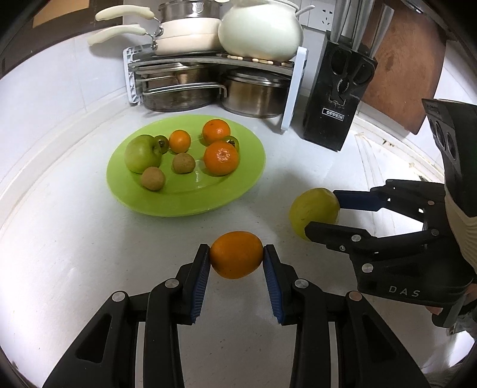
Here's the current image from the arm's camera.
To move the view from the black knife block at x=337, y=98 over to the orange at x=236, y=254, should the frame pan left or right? left
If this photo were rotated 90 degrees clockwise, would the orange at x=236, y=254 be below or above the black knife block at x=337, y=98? above
